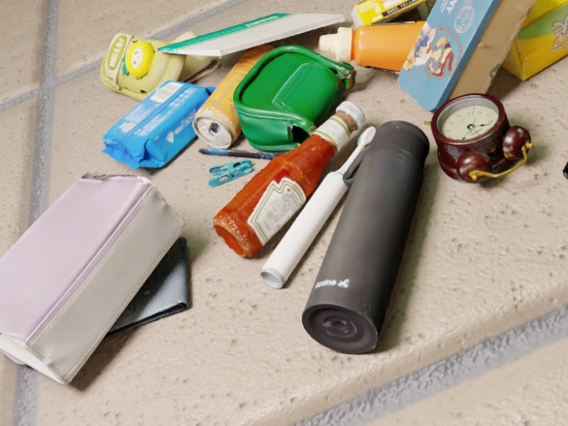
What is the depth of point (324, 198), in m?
0.91
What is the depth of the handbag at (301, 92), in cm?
105.6
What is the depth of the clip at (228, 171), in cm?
103.5
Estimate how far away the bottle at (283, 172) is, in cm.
94.5
